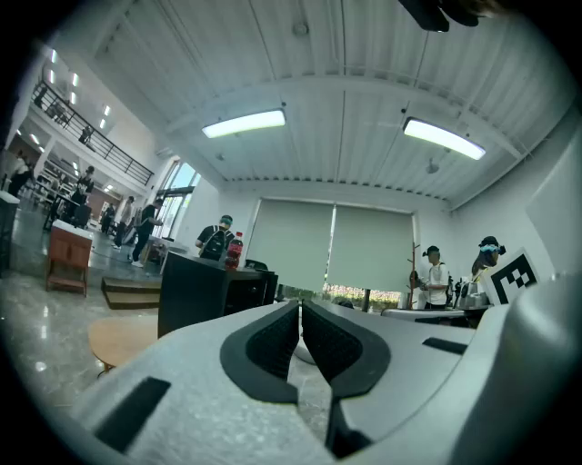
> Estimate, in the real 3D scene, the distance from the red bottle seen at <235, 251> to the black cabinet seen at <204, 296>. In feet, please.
approximately 0.7 feet
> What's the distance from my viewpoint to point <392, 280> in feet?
approximately 7.4 feet
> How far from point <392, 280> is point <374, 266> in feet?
approximately 1.6 feet
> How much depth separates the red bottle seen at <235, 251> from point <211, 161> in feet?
approximately 6.6 feet
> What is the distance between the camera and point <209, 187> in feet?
approximately 11.2 feet
